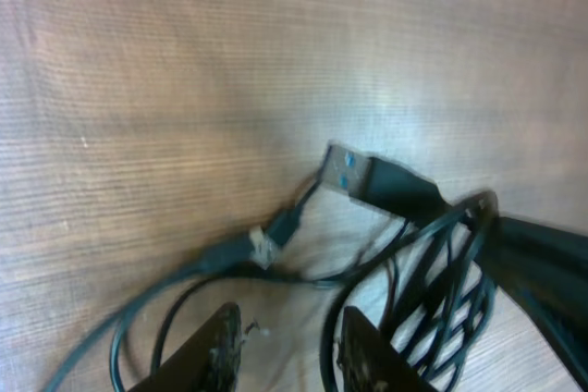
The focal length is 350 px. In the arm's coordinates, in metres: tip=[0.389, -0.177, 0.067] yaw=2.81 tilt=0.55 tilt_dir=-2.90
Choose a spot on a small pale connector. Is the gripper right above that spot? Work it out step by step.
Small pale connector: pixel (264, 245)
Spot straight below the gripper: (216, 244)
Gap right in the picture ≈ 0.025 m
Gap up in the picture ≈ -0.005 m
Picture right, in the arm's axes = (cos(yaw), sin(yaw)) = (cos(2.81), sin(2.81)) = (-0.946, 0.326)
Picture up, in the arm's axes = (-sin(yaw), cos(yaw)) = (-0.326, -0.946)
Move = gap right · picture right + gap up · picture up = 0.025 · (-0.946, 0.326) + (-0.005) · (-0.326, -0.946) = (-0.022, 0.013) m
Target = tip + move = (0.389, -0.177) + (-0.022, 0.013) = (0.367, -0.164) m
Distance to move = √((-0.022)² + 0.013²) = 0.026 m
Lined up (within 0.02 m)? 0.026 ≥ 0.02, so no
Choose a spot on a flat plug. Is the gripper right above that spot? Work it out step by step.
Flat plug: pixel (348, 172)
Spot straight below the gripper: (216, 244)
Gap right in the picture ≈ 0.019 m
Gap up in the picture ≈ 0.039 m
Picture right, in the arm's axes = (cos(yaw), sin(yaw)) = (cos(2.81), sin(2.81)) = (-0.946, 0.326)
Picture up, in the arm's axes = (-sin(yaw), cos(yaw)) = (-0.326, -0.946)
Move = gap right · picture right + gap up · picture up = 0.019 · (-0.946, 0.326) + 0.039 · (-0.326, -0.946) = (-0.031, -0.031) m
Target = tip + move = (0.389, -0.177) + (-0.031, -0.031) = (0.358, -0.208) m
Distance to move = √((-0.031)² + (-0.031)²) = 0.044 m
Lined up (within 0.02 m)? 0.044 ≥ 0.02, so no
